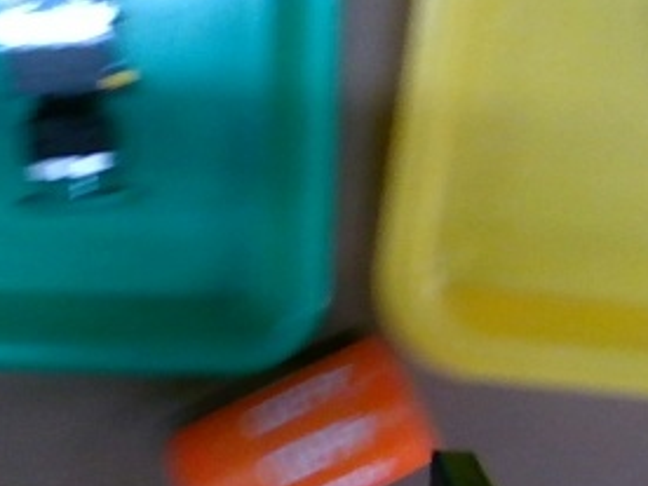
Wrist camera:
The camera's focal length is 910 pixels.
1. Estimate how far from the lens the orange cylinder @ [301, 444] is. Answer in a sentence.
That's 30.4 centimetres.
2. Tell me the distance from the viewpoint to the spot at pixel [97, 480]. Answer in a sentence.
I'd say 33.7 centimetres.
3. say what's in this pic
A blurry close-up of parts of a green tray and a yellow tray side by side, with an orange object with whitish markings below them and a small black and silver item in the green one.
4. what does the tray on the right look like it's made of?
It looks like smooth molded plastic.
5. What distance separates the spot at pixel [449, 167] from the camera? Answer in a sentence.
It's roughly 32.3 centimetres from the lens.
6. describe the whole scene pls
Two shallow trays with rounded corners sit next to each other on a brownish-grey surface, green on the left and yellow on the right, both cut off by the frame. The green one holds a shiny silver and black item with a bit of yellow, while the visible part of the yellow one is empty. An orange object with pale markings lies at an angle below the gap between them, with something dark at the bottom edge, and the whole shot is blurry.
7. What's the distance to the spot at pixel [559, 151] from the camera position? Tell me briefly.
Somewhere near 32.7 centimetres.
